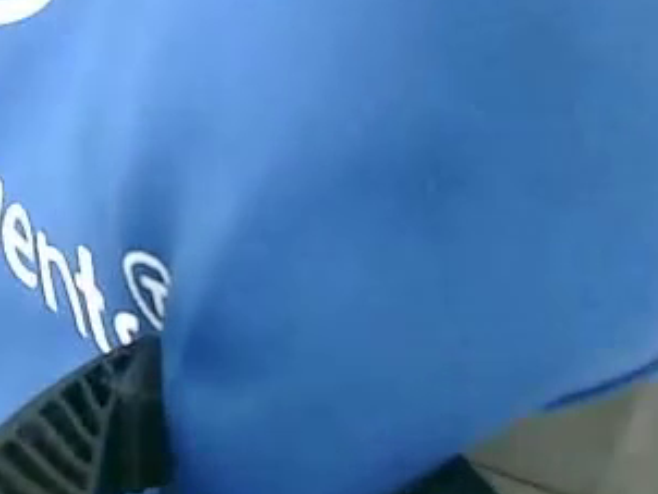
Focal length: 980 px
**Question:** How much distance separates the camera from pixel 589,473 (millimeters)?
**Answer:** 267 millimeters.

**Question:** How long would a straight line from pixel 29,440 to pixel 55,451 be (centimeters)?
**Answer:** 0.4 centimeters.

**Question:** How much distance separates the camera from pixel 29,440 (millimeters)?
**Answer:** 106 millimeters.

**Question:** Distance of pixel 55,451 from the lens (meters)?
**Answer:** 0.105 meters.

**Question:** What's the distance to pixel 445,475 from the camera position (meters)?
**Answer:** 0.106 meters.

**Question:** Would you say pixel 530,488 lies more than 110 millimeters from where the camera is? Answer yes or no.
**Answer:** Yes.

